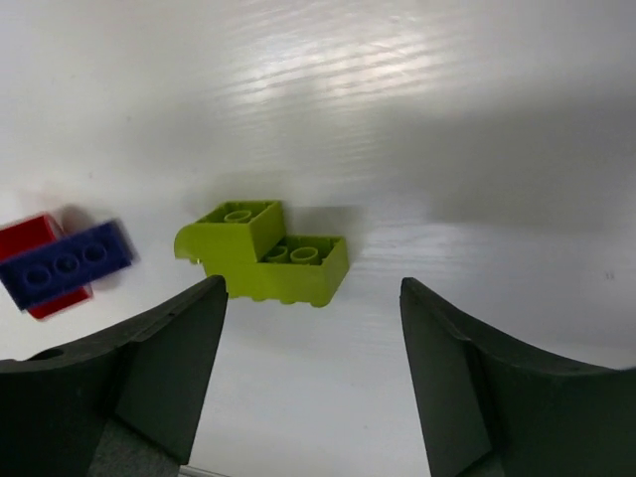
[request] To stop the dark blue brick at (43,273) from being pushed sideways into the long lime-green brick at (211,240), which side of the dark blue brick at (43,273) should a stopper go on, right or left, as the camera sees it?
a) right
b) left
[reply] a)
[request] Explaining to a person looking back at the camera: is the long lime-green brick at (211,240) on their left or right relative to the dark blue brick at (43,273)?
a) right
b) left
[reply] b)
